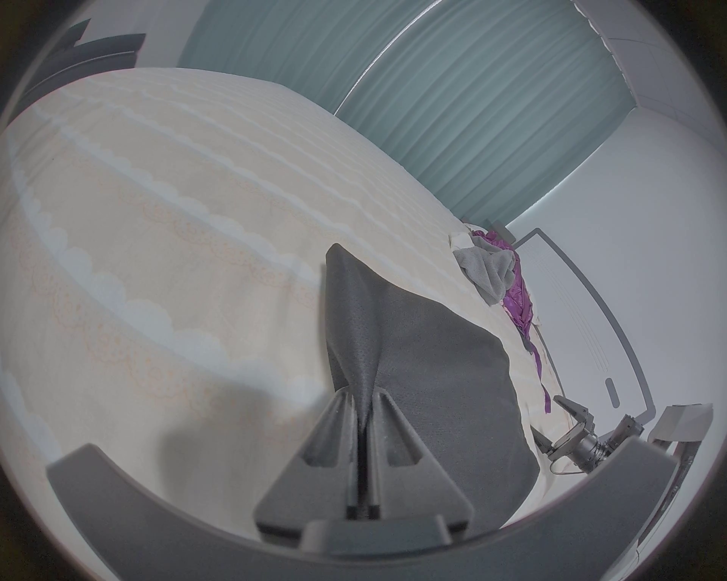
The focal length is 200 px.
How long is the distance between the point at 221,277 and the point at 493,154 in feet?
5.97

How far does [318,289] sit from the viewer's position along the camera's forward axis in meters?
0.13

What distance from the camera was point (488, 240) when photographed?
21.25 inches

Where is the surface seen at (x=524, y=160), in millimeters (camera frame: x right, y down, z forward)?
(1282, -1039, 1091)

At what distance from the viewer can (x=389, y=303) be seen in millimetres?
156

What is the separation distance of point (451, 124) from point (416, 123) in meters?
0.25

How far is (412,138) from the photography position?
1.17 meters

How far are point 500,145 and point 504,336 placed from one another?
60.91 inches

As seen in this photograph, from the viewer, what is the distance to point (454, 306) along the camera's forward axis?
273 millimetres

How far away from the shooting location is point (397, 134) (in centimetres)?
116.2

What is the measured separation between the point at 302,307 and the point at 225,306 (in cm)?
4.5

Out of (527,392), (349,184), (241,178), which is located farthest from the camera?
(527,392)

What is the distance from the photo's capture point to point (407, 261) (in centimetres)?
25.3

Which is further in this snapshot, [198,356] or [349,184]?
[349,184]

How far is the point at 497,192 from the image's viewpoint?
4.416 feet

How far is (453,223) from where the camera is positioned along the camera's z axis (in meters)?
0.85

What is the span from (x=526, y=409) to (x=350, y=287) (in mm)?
424

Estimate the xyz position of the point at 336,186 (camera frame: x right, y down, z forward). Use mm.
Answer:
(-36, -145, 251)

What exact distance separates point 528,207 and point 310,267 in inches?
82.54

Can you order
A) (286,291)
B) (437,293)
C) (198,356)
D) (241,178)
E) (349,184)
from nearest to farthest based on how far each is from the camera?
(198,356)
(286,291)
(241,178)
(437,293)
(349,184)

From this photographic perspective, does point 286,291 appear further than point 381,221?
No

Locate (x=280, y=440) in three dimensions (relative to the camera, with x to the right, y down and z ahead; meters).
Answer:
(-0.036, 0.065, 0.069)

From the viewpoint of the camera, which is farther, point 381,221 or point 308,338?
point 381,221
